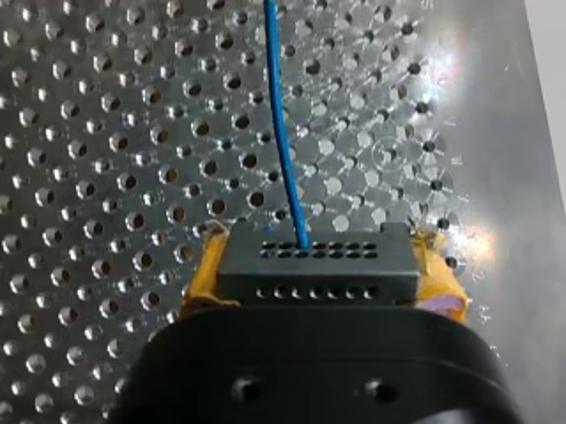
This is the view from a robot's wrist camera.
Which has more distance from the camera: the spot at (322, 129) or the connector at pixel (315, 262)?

the spot at (322, 129)

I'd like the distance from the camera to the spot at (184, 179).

Maybe 0.279 m.

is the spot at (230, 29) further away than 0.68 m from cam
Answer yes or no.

No

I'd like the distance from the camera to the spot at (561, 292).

Its depth is about 0.271 m.

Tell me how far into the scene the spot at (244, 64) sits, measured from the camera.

About 0.275 m from the camera.

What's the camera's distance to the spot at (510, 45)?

Somewhere near 0.275 m.

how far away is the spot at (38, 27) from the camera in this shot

About 0.285 m from the camera.

